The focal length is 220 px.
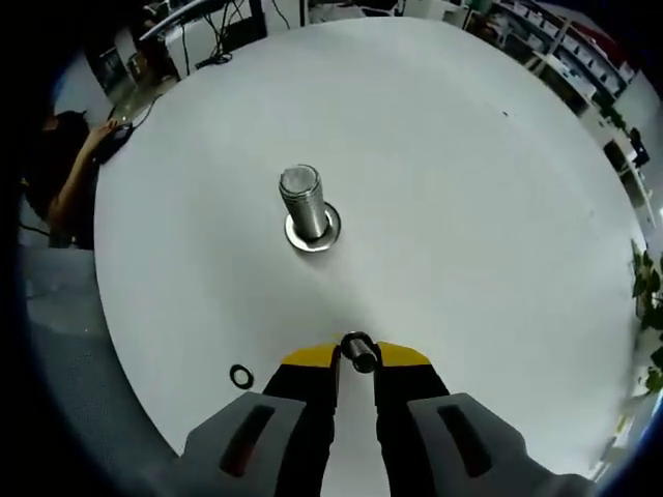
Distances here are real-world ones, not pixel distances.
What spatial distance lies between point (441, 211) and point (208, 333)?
0.656 ft

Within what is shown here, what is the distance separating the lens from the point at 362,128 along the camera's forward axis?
7.30 inches

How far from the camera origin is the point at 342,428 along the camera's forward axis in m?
0.111

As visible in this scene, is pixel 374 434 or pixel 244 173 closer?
pixel 374 434

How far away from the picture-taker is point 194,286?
0.135m

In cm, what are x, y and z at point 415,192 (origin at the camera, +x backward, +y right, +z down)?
(-16.6, 5.4, -4.4)

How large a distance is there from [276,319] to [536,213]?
10.41 inches

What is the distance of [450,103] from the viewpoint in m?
0.212

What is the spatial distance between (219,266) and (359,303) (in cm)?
10.5

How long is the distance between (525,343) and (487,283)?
73mm

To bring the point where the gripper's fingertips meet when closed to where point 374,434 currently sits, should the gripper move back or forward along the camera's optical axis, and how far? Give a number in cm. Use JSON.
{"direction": "back", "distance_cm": 1.8}

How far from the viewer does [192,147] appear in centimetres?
17.7

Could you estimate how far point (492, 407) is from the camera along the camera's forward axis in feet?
0.371

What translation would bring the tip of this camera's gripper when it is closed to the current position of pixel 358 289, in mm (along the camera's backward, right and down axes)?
(-13, -4, -28)

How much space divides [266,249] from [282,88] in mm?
206

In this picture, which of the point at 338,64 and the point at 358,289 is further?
the point at 338,64

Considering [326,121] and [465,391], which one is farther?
[326,121]

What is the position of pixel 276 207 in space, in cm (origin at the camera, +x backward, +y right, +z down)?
(-15.7, -5.4, -3.0)

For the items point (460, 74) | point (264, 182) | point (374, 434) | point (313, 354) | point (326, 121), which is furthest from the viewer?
point (460, 74)

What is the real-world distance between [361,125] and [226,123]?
5.87 inches

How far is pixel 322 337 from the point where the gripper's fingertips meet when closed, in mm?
28

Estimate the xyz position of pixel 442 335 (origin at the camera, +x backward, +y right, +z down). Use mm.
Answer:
(-133, 65, 62)

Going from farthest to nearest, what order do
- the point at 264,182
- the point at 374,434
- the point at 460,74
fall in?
the point at 460,74, the point at 264,182, the point at 374,434

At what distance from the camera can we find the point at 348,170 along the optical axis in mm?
169

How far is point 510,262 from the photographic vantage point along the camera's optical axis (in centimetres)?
15.1

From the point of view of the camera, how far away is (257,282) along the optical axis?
139mm

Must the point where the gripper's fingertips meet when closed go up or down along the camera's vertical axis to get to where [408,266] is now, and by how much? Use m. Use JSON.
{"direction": "up", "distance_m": 0.042}
